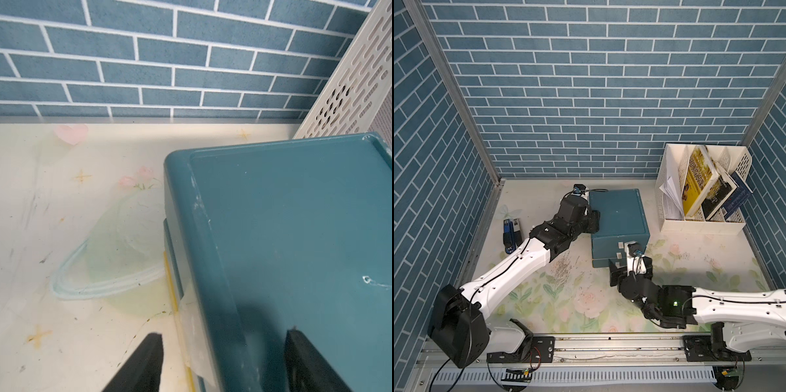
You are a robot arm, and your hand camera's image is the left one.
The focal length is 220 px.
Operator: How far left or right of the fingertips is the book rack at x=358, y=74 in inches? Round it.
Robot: 8 inches to the right
